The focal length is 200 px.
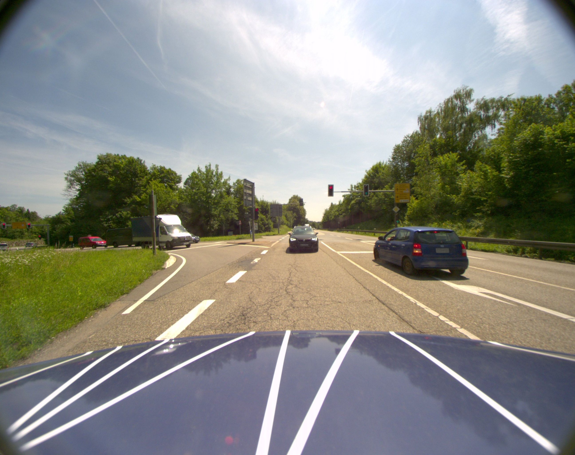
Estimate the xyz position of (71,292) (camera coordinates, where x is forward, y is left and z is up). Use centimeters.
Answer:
(566, 608, -175)

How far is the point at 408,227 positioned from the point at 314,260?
70.1ft

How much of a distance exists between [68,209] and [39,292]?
240 feet

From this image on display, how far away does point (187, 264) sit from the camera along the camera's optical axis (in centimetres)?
960

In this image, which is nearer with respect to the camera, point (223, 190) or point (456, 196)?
point (456, 196)

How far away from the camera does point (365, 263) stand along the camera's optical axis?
8.51m

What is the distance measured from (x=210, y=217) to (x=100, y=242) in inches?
825

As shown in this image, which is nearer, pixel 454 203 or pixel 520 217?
pixel 520 217

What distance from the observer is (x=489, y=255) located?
10.6 metres

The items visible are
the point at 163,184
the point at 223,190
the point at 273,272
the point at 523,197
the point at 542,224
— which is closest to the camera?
the point at 273,272

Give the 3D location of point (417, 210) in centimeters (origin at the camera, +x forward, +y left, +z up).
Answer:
(2512, -1605, 238)

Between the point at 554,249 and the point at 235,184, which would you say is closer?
the point at 554,249

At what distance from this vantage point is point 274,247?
15.6m

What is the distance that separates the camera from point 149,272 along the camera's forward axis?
6.64m

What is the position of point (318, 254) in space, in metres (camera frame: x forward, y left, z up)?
(11.10, -1.66, -1.37)

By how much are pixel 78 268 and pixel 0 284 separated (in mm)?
3222

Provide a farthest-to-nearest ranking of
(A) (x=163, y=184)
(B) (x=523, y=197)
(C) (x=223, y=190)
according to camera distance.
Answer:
(A) (x=163, y=184) → (C) (x=223, y=190) → (B) (x=523, y=197)

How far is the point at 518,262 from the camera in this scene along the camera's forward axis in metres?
8.80

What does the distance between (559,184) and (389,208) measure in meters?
20.3

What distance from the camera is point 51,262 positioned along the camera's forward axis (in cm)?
787

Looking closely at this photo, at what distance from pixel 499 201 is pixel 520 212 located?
54.7 inches

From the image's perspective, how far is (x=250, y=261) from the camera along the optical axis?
10.1m

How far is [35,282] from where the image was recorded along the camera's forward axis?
6764 mm
